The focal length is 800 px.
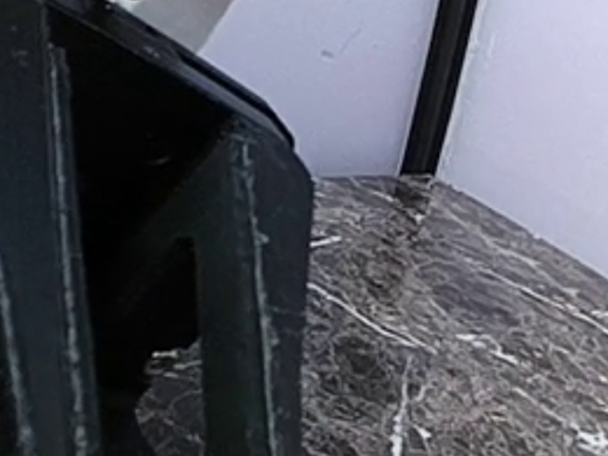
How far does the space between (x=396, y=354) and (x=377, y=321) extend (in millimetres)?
40

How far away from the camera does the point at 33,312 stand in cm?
7.3

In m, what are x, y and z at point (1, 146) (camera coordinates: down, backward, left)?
(-0.009, -0.080, 0.032)

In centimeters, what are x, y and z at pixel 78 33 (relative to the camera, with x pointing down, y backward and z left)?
(-2.8, -10.8, 3.1)

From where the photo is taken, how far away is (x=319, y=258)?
0.58 m

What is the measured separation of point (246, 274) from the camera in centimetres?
11.2

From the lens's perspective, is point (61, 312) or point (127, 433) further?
point (127, 433)

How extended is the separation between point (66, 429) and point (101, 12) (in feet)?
0.23

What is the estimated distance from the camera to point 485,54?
836mm

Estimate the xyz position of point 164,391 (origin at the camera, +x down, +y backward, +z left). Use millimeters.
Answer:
(81, -385, 69)

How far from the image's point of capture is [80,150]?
0.393 feet

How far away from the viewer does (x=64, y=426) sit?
7.0 cm

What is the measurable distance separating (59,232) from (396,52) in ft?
2.62

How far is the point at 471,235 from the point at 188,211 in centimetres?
60.5

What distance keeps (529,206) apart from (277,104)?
273mm

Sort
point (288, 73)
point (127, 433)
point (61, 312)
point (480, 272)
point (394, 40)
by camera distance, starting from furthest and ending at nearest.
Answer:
1. point (394, 40)
2. point (288, 73)
3. point (480, 272)
4. point (127, 433)
5. point (61, 312)

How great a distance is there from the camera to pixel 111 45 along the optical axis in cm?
11.2

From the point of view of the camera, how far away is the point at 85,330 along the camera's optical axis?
0.256 feet

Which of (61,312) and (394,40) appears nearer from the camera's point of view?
(61,312)

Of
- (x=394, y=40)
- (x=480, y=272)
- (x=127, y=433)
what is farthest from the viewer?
(x=394, y=40)

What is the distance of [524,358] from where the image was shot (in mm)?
507

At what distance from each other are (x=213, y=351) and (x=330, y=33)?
2.321 ft
